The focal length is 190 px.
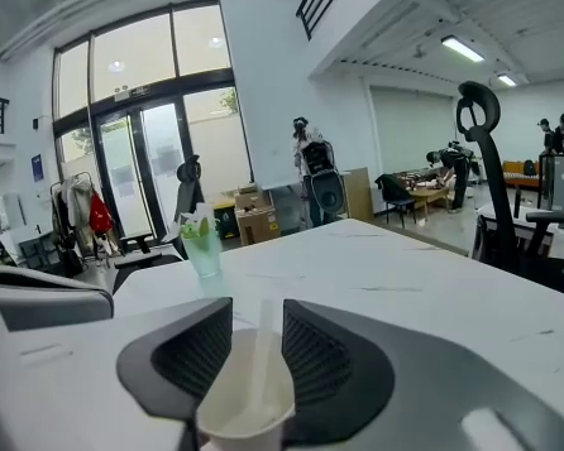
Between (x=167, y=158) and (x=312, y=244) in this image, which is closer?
(x=312, y=244)

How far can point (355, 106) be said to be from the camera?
2.817 meters

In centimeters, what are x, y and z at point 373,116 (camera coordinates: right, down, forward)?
(164.6, -184.5, 290.1)

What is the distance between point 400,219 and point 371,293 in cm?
333.3

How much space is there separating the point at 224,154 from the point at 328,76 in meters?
2.168

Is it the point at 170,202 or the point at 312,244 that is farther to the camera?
the point at 170,202

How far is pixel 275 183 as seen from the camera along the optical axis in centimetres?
267.5

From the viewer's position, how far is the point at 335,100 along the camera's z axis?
2716mm

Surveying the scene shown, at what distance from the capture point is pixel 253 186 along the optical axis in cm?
261.3

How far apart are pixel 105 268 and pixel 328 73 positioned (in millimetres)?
4814

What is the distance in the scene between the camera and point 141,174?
2.515 metres

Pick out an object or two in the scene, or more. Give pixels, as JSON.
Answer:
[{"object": "straw", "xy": [259, 356]}]

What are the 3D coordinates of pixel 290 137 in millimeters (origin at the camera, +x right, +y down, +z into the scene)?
(147, -1344, 2730)

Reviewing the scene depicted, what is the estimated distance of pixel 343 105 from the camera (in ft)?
9.068

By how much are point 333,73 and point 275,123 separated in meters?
1.371

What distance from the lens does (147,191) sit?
2610 mm

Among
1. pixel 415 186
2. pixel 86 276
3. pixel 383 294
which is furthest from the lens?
pixel 415 186

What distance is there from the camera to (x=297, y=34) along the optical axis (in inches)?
89.81
